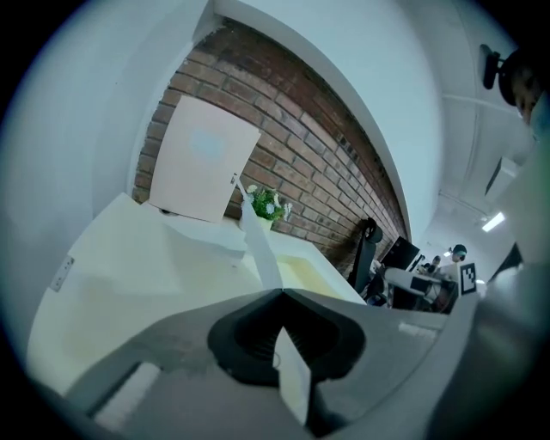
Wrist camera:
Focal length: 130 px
Which of the spot at (398, 221) and the spot at (293, 189) is the camera farther from?
=> The spot at (398, 221)
In terms of distance to the camera, which is greater: the spot at (237, 274) or the spot at (206, 180)?
=> The spot at (206, 180)
The spot at (207, 135) nearer to the lens than the spot at (230, 231)? Yes or no?
=> Yes
What's the camera depth reading for the spot at (212, 174)?
=> 32.9 cm
Measure how far the spot at (230, 231) and the spot at (398, 221) are from each other.
=> 187.8 cm
